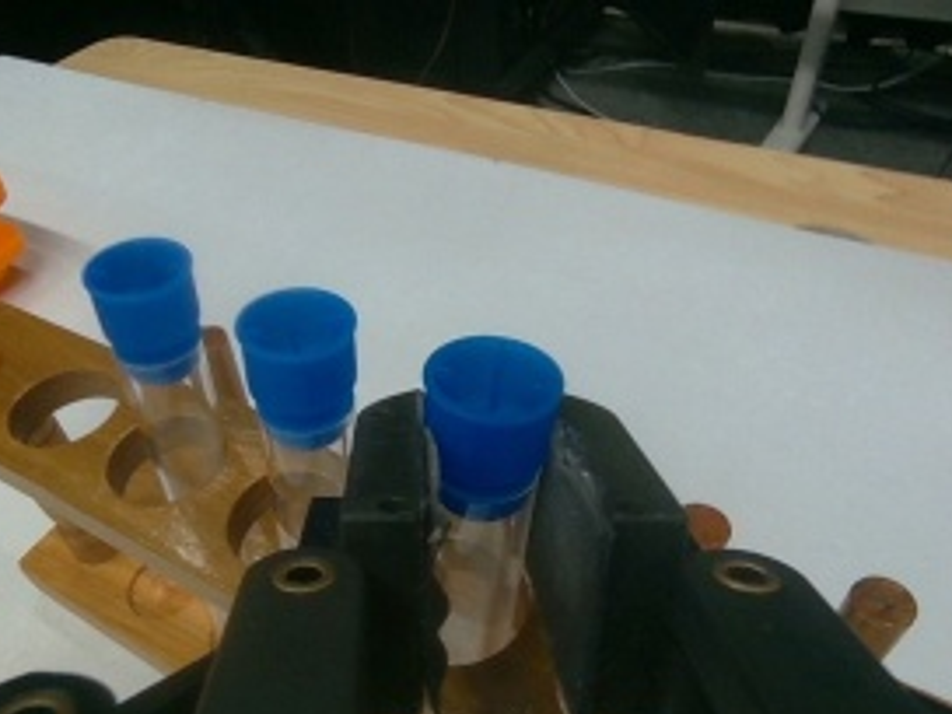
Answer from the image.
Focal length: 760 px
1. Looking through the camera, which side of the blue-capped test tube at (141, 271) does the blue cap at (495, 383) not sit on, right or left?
left
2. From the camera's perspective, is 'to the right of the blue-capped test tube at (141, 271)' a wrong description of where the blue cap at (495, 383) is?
no
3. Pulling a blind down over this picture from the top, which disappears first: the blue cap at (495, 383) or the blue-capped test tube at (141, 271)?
the blue-capped test tube
